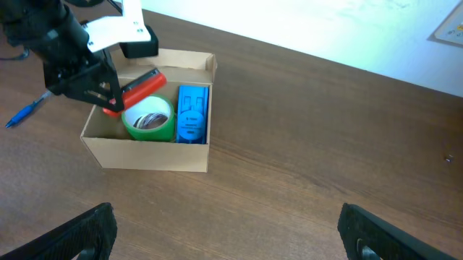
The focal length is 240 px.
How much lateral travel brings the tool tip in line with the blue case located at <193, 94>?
Left by 2.7 inches
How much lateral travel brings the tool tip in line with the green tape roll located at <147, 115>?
Left by 6.4 inches
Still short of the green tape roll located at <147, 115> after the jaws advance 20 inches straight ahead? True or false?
False
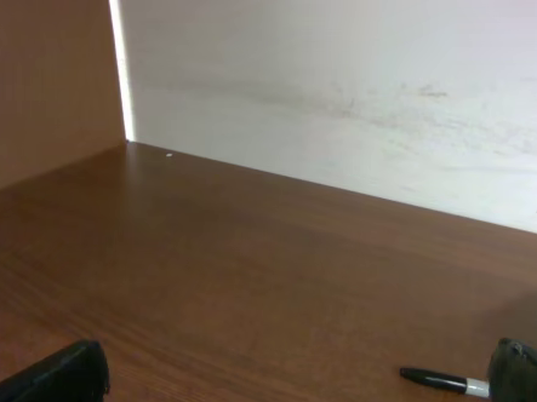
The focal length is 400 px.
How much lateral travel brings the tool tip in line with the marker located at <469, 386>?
Right by 5.2 inches
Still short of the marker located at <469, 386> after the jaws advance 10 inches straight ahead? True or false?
False
